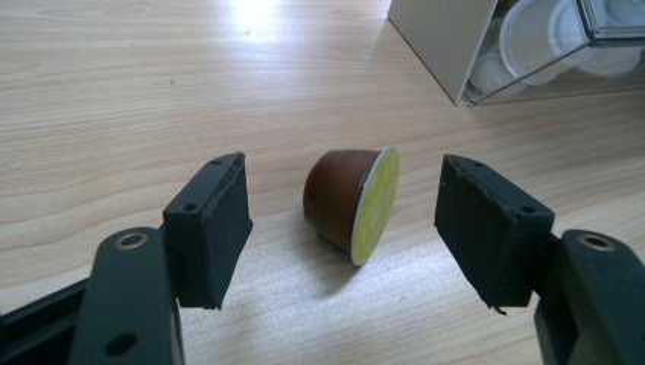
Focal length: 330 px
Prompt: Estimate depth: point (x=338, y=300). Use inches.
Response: 5.6

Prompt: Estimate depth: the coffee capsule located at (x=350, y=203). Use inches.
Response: 4.9

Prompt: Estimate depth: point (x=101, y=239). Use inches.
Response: 5.5

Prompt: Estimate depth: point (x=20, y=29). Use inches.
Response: 8.3

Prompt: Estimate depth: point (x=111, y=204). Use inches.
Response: 5.9

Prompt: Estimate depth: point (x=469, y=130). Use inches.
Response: 8.8

